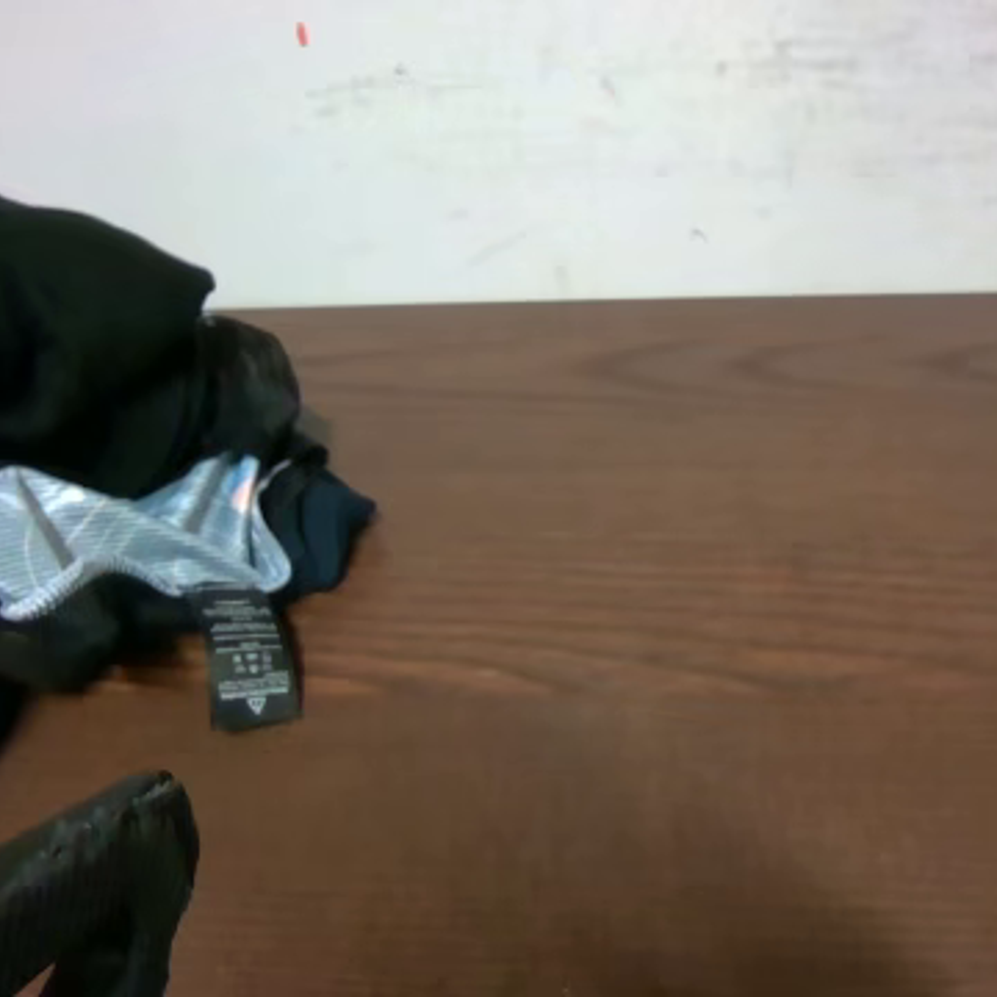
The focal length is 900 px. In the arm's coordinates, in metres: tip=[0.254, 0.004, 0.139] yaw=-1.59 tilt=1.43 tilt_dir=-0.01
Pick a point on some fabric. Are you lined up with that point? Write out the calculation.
Fabric: pixel (51, 535)
Where the gripper would land if lowered straight down: below the image
Offset right in the image: about -0.179 m
Offset up in the image: about 0.163 m
Image right, in the arm's axes = (cos(yaw), sin(yaw)) = (cos(-1.59), sin(-1.59)) = (-0.019, -1.000)
Image up, in the arm's axes = (-sin(yaw), cos(yaw)) = (1.000, -0.019)
Move = offset right * image right + offset up * image up = -0.179 * (-0.019, -1.000) + 0.163 * (1.000, -0.019) = (0.166, 0.176) m
Target = tip + move = (0.254, 0.004) + (0.166, 0.176) = (0.420, 0.180) m
Length of the move = sqrt(0.166^2 + 0.176^2) = 0.242 m
Lined up (within 0.02 m)? 0.242 >= 0.02, so no
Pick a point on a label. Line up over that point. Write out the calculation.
Label: pixel (256, 690)
Where the gripper would land if lowered straight down: below the image
Offset right in the image: about -0.123 m
Offset up in the image: about 0.151 m
Image right, in the arm's axes = (cos(yaw), sin(yaw)) = (cos(-1.59), sin(-1.59)) = (-0.019, -1.000)
Image up, in the arm's axes = (-sin(yaw), cos(yaw)) = (1.000, -0.019)
Move = offset right * image right + offset up * image up = -0.123 * (-0.019, -1.000) + 0.151 * (1.000, -0.019) = (0.153, 0.120) m
Target = tip + move = (0.254, 0.004) + (0.153, 0.120) = (0.407, 0.124) m
Length of the move = sqrt(0.153^2 + 0.120^2) = 0.194 m
Lined up before moving (within 0.02 m)? 0.194 >= 0.02, so no
